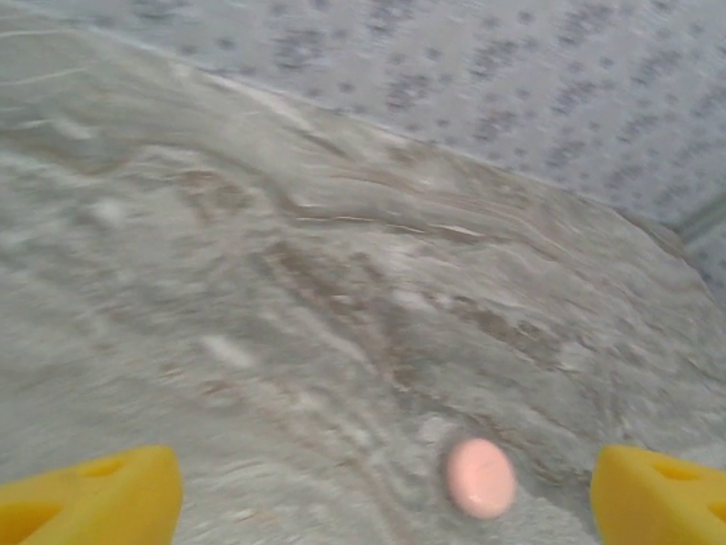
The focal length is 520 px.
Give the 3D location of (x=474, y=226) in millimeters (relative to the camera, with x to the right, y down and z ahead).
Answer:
(109, -44, 499)

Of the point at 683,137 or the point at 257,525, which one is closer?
the point at 257,525

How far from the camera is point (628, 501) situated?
0.255ft

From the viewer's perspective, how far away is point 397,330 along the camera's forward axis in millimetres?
377

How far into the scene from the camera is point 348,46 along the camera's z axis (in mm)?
461

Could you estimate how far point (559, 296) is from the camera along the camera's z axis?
1.658ft

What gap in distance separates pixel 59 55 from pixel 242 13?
140 millimetres

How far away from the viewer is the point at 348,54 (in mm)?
467

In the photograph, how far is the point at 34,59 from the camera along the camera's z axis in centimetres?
35.4

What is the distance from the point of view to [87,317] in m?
0.275

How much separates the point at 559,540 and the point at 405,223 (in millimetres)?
268

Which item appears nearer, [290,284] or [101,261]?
[101,261]

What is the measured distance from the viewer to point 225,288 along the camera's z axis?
1.070ft

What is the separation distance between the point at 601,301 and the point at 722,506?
515 millimetres

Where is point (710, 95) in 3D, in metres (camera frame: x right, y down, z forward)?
(0.400, -0.204, 0.578)

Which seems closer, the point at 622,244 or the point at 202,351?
the point at 202,351

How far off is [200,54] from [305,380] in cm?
30.1

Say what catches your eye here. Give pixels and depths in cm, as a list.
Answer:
- blurred pink disc (481, 477): 31.6 cm
